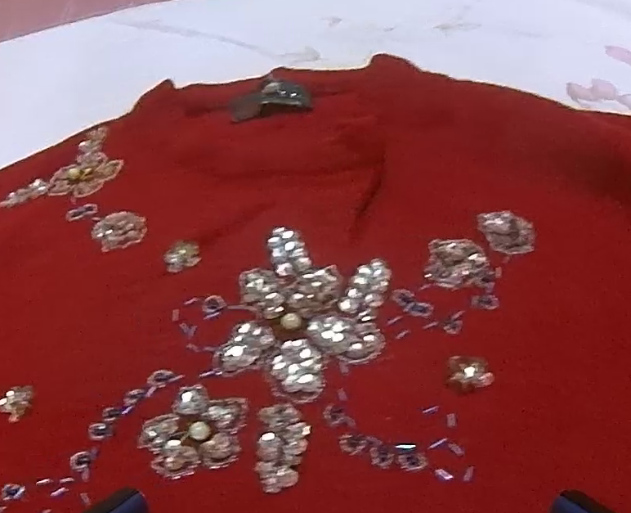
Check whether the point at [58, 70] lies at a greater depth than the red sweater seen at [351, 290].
yes

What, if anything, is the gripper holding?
The gripper does not appear to be holding anything.

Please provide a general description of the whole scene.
A red garment lies spread out on a pale surface that has faint pinkish markings. Its front is decorated with flowers made of shiny sequins and beads, along with trails of small bluish beads. A dark tag is visible at the neckline, and two dark tips appear at the bottom edge of the photo.

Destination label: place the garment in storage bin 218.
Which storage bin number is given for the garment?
Bin 218

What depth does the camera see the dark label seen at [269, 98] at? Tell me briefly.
30.0 cm, roughly.

